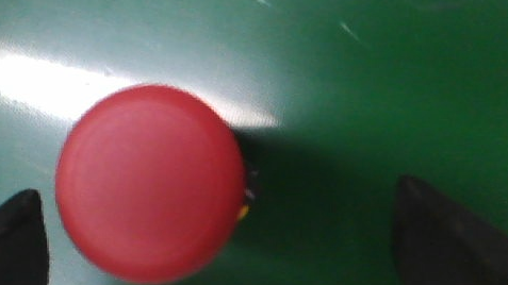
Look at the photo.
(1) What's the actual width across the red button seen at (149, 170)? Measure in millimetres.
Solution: 35
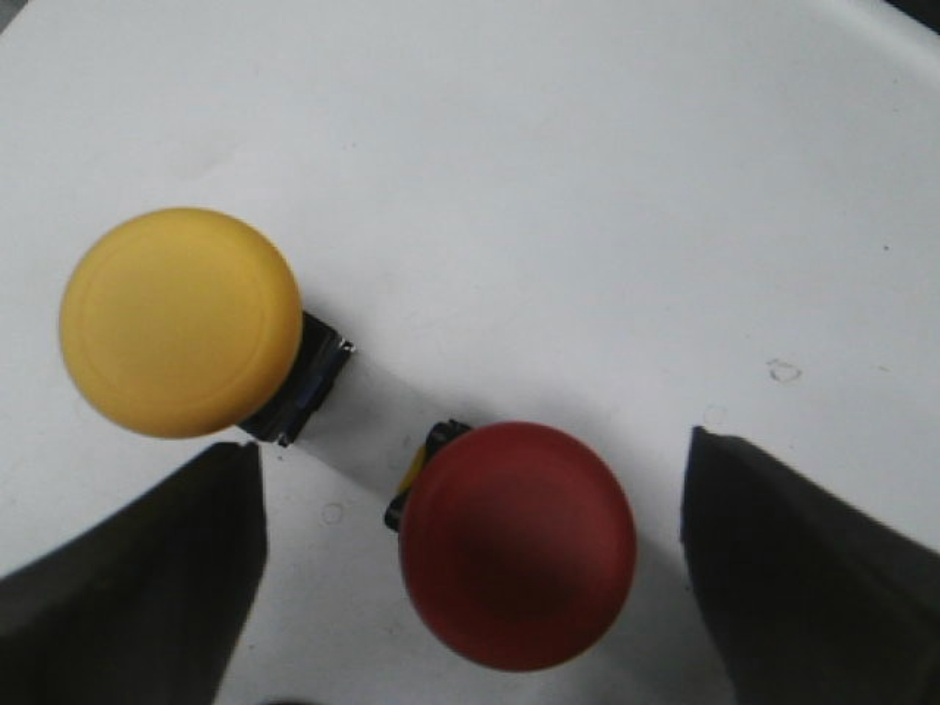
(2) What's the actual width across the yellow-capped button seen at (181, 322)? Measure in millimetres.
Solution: 38
